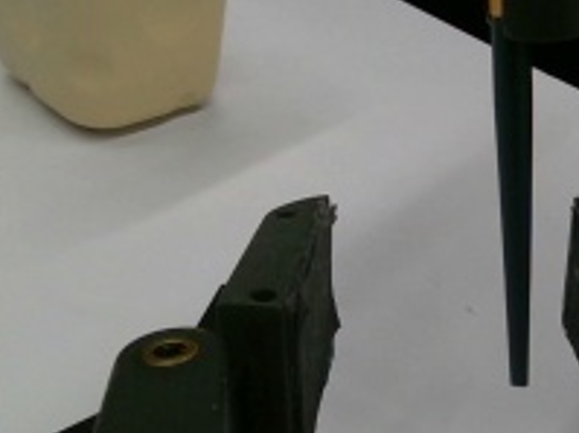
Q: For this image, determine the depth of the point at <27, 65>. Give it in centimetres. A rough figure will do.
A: 31cm, roughly.
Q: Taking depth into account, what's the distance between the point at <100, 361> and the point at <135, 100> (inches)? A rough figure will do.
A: approx 5in
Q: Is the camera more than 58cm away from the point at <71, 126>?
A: Nope
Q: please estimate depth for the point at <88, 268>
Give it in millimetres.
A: It's about 249mm away.
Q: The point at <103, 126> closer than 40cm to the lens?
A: Yep
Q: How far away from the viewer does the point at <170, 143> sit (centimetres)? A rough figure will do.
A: 32cm, roughly.
